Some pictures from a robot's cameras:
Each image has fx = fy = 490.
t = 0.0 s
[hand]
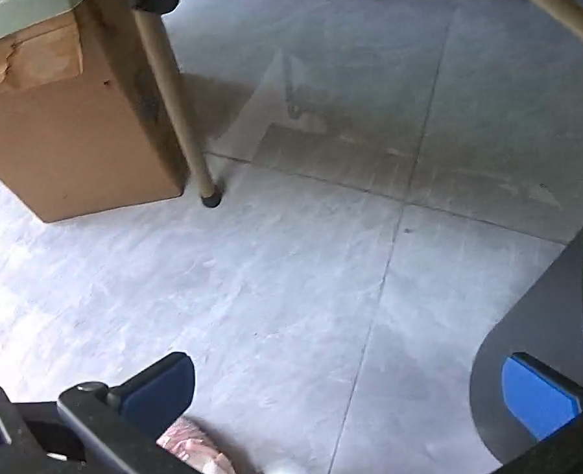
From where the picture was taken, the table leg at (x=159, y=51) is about 35.9 cm away.
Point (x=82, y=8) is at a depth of 32.0 cm.
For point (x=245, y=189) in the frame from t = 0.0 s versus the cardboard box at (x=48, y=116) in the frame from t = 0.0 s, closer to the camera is the cardboard box at (x=48, y=116) in the frame from t = 0.0 s.
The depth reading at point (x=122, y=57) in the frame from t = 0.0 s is 40.4 cm.
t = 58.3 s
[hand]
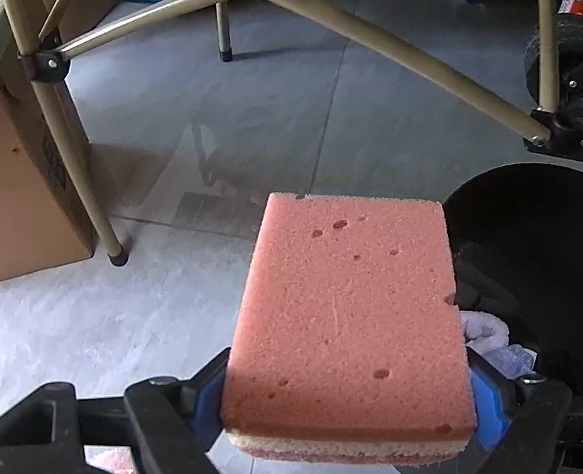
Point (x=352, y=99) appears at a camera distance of 76.1 cm.
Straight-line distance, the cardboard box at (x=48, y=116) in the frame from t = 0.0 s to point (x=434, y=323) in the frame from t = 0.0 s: 44.7 cm.
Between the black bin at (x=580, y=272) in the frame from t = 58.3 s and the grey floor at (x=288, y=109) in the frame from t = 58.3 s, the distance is 51.4 cm.
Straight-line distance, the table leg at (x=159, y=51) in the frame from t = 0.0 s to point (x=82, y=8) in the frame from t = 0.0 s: 7.4 cm.
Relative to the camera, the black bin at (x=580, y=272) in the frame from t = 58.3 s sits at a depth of 36.9 cm.
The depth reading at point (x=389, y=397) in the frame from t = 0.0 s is 46.6 cm.
